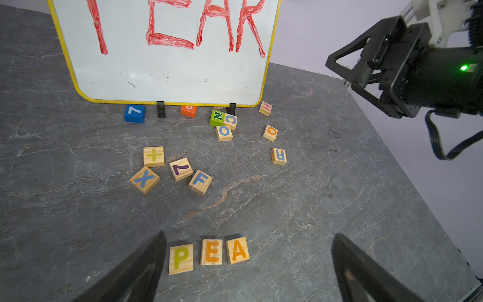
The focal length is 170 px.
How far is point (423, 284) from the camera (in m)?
0.348
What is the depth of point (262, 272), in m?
0.262
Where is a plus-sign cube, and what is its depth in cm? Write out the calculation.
Location: (153, 153)
Edge pixels: (153, 146), (154, 166)
Apparent size = sqrt((154 - 153)^2 + (166 - 146)^2) = 20 px
True size ≈ 3.3 cm
Distance from the camera = focal length * true size / apparent size = 170 * 3.3 / 20 = 28.1 cm
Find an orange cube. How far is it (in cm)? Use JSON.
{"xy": [188, 110], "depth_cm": 36.1}
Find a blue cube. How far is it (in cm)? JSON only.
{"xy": [134, 113], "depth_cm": 31.4}
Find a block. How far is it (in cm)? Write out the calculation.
Location: (180, 253)
Edge pixels: (169, 259), (193, 259)
Apparent size = 193 - 169 = 24 px
True size ≈ 3.0 cm
Distance from the camera = focal length * true size / apparent size = 170 * 3.0 / 24 = 21.2 cm
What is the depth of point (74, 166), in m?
0.251
